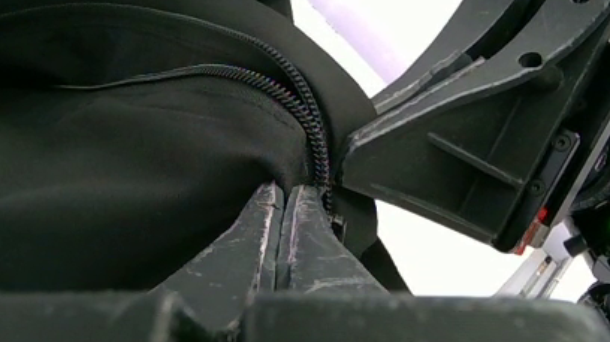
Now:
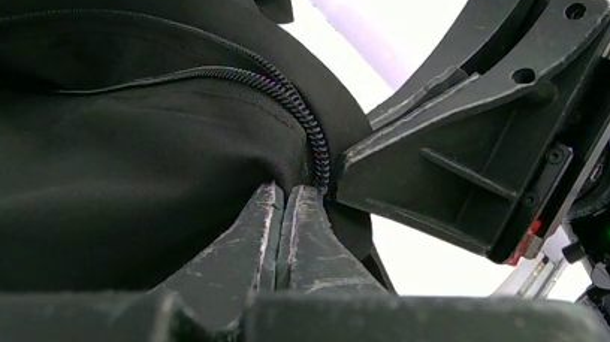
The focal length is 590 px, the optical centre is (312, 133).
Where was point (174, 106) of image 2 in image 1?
[173, 108]
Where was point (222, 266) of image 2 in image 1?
on the gripper
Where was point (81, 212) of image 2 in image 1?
[82, 214]
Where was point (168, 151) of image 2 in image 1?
[168, 152]
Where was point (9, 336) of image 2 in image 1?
on the gripper
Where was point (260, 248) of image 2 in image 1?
on the gripper
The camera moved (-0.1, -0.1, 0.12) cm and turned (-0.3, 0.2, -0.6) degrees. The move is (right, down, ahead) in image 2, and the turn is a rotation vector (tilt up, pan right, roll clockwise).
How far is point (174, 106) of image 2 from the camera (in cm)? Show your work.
In image 1: (173, 108)
Lens distortion: small
Without the rotation = (173, 108) rotated by (0.3, -0.2, 0.6) degrees = (171, 103)
Parallax in x = 171 - 174 = -3 px, too small to triangulate
Estimated depth ≈ 19.8 cm
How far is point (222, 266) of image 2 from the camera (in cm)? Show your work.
In image 1: it moves with the camera, so can't triangulate
Estimated depth ≈ 9.2 cm
